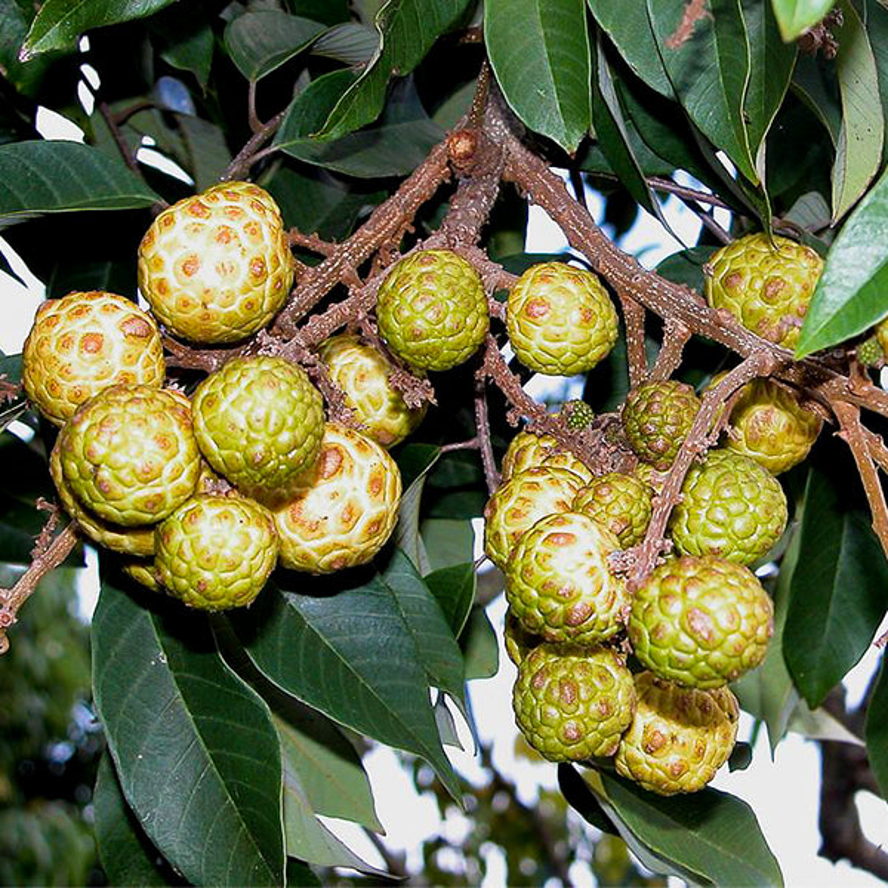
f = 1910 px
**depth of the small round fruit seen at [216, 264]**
Its depth is about 34.8 centimeters.

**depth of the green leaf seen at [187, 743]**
Its depth is about 37.7 centimeters.

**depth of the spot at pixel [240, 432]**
Its depth is about 32.3 centimeters.

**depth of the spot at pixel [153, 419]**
Its depth is about 33.0 centimeters.

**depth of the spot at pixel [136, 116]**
Its depth is about 46.8 centimeters.

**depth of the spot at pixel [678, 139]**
Its depth is about 39.1 centimeters.

